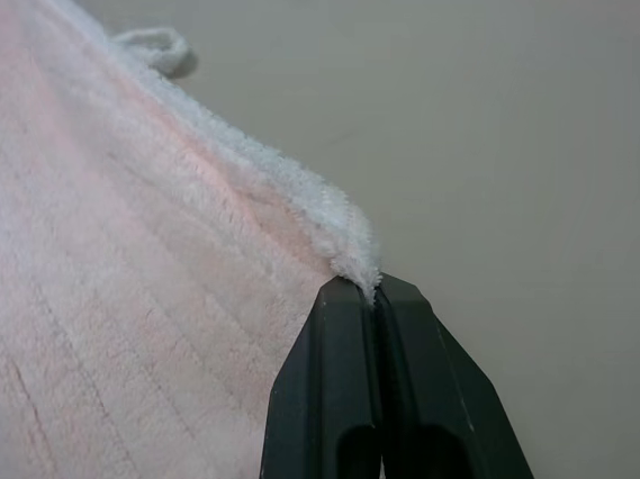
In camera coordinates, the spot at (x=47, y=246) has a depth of 13 centimetres.
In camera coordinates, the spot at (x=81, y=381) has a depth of 10 centimetres.
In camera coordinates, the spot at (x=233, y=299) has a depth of 11 centimetres.
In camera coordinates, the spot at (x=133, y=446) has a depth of 9 centimetres.
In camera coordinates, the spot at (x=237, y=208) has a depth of 12 centimetres.
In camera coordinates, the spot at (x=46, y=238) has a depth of 13 centimetres.
